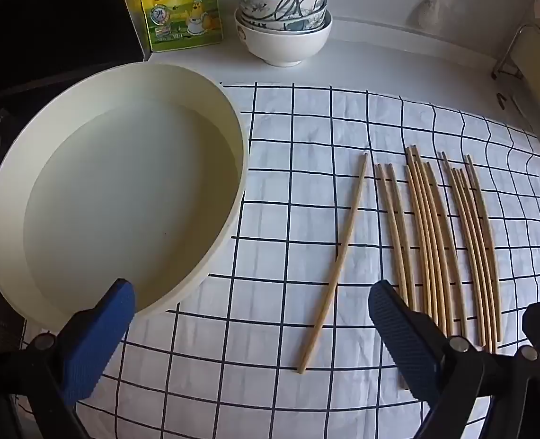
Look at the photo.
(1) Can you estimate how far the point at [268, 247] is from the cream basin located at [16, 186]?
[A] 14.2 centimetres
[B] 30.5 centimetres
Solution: [B]
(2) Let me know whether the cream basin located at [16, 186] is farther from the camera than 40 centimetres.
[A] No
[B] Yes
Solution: [A]
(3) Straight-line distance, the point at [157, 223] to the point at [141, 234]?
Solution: 1.9 centimetres
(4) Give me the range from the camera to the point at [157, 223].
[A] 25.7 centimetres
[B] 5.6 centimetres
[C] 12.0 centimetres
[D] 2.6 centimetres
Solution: [A]
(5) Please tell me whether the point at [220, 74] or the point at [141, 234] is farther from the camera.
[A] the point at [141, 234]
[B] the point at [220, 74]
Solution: [B]
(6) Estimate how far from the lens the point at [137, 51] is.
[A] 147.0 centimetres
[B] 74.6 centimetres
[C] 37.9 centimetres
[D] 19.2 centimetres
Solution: [C]
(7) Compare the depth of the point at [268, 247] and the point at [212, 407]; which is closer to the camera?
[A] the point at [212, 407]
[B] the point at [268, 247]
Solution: [A]
